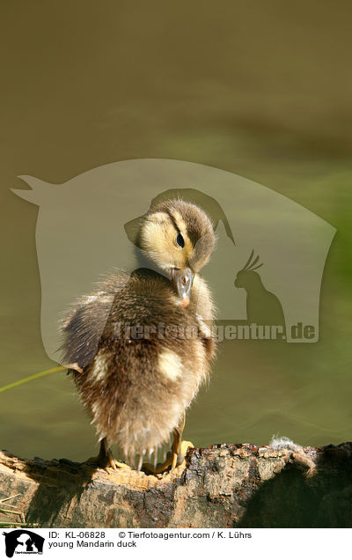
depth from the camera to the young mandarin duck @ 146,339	40.5 centimeters.
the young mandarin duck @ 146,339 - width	6.7 centimeters.
